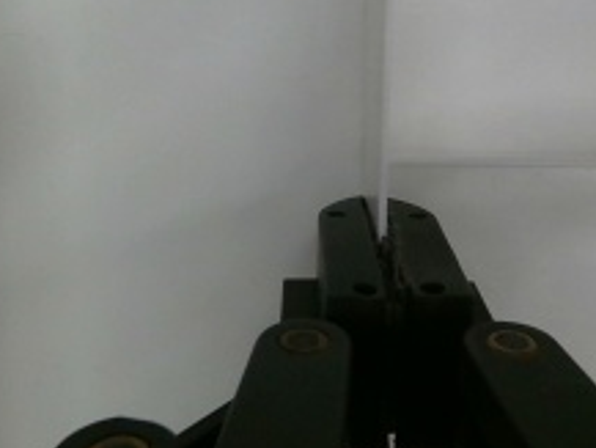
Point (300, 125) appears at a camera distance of 12.1 cm.
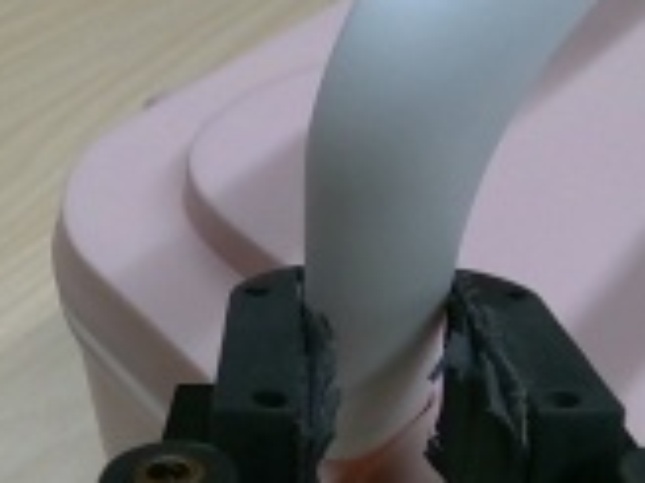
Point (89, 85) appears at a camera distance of 37.7 cm.
